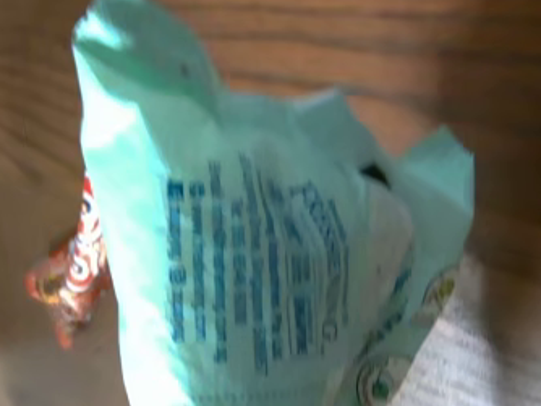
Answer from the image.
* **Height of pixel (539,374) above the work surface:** 0.0 centimetres
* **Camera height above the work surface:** 13.3 centimetres
